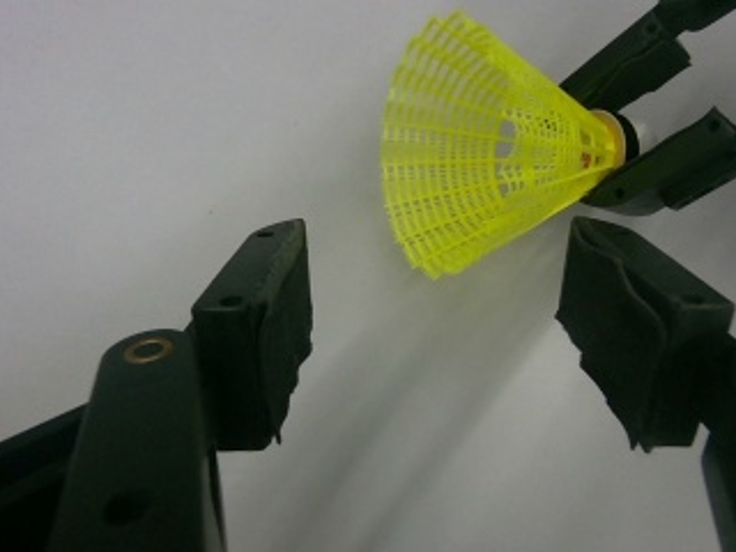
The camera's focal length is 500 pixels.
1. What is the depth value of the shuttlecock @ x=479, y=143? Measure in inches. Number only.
5.2
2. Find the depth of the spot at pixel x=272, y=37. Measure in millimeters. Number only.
200
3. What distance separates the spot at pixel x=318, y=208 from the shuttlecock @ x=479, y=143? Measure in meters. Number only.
0.065
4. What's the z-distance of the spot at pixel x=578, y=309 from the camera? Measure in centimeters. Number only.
10.2
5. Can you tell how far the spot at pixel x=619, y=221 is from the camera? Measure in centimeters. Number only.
18.3
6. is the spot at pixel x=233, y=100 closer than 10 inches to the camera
Yes
